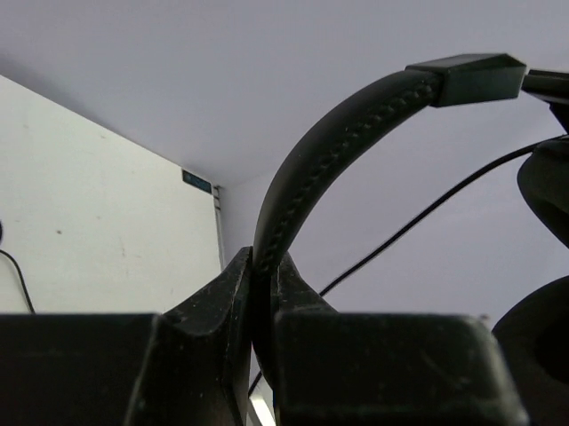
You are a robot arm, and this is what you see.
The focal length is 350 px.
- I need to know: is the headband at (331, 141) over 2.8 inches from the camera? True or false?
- true
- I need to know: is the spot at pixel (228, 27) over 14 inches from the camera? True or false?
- true
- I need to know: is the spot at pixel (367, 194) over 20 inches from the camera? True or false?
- true
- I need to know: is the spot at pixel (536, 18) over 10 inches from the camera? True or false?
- true
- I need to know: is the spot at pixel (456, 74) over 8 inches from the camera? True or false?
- false
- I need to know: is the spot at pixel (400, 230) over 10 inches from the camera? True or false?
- true
